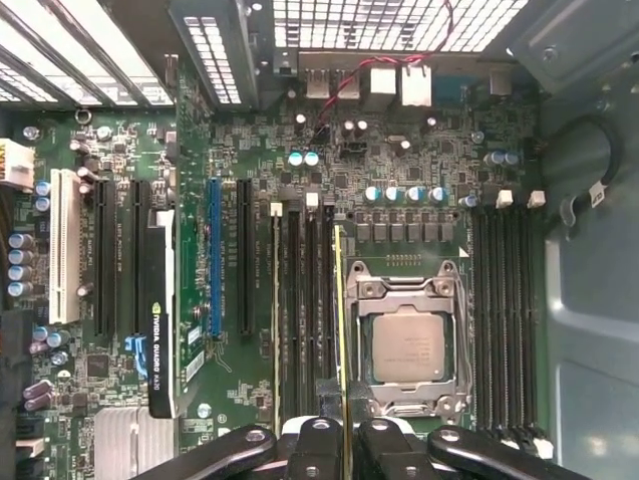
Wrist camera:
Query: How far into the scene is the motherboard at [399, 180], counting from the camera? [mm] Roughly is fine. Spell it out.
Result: Two hundred forty-seven millimetres
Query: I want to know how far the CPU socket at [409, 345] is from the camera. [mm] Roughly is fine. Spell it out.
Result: Two hundred thirty-five millimetres
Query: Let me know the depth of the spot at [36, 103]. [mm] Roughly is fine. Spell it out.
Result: Two hundred twenty-four millimetres
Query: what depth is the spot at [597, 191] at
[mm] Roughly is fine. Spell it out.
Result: Two hundred nine millimetres
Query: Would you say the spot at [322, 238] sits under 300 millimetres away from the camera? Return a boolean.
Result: True
